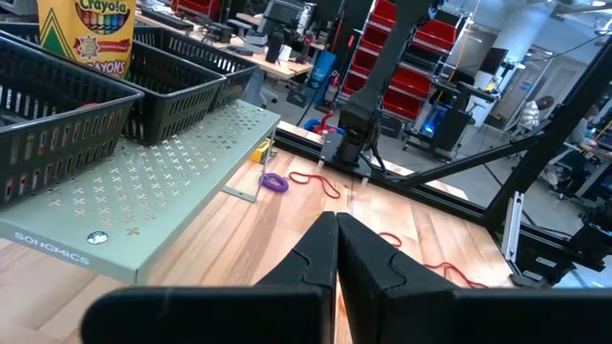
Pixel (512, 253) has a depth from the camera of 61.9 centimetres.
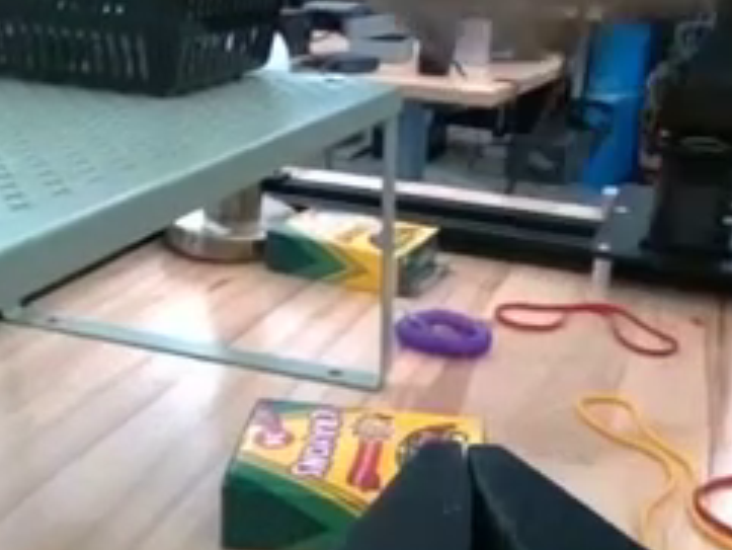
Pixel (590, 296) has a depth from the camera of 65.0 centimetres.
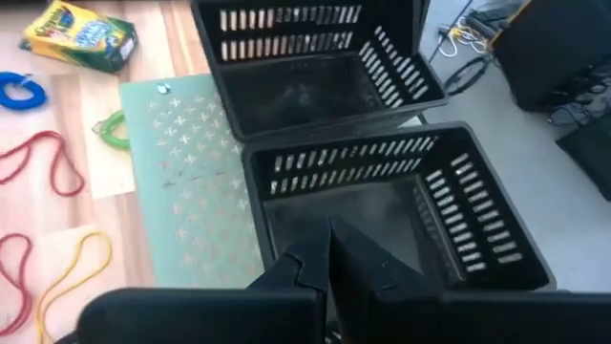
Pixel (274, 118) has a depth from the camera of 23.8 centimetres.
